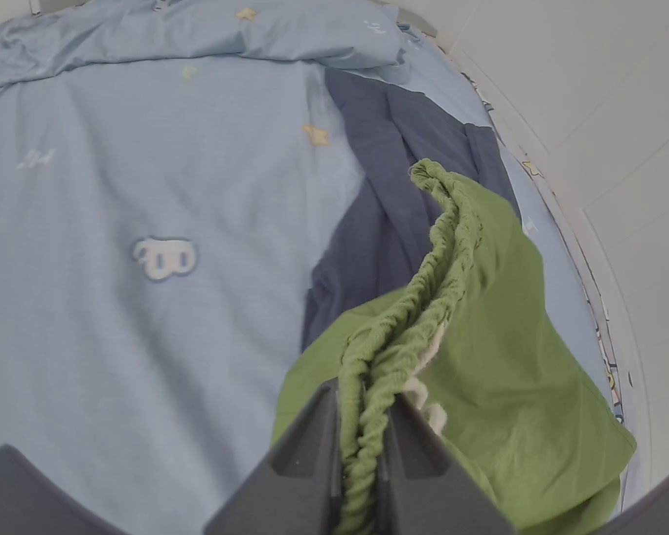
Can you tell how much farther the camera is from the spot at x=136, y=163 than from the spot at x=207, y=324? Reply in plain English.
Something like 3.0 cm.
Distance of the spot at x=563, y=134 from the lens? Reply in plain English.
The camera is 32.4 cm from the spot at x=563, y=134.
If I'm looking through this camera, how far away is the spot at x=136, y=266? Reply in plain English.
I'd estimate 16.2 cm.
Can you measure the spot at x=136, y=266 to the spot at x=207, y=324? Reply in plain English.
Somewhere around 7.1 cm.
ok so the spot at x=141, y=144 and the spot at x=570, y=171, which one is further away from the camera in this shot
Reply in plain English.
The spot at x=570, y=171 is further away.
